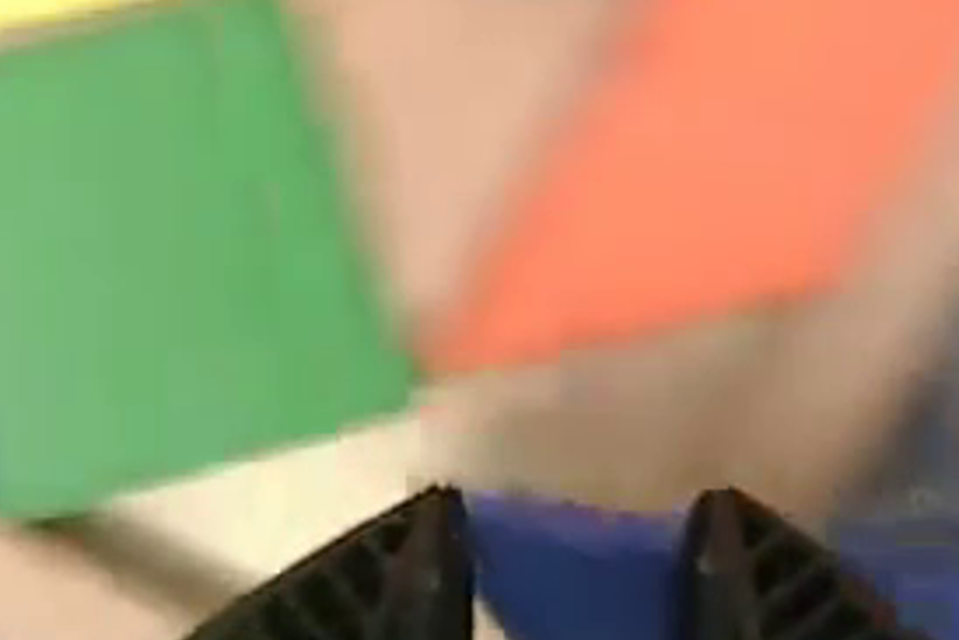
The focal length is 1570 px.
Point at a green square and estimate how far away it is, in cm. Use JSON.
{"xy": [134, 278], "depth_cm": 12.4}
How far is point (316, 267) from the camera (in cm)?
12.6
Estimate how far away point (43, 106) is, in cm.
12.2
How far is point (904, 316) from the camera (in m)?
0.13
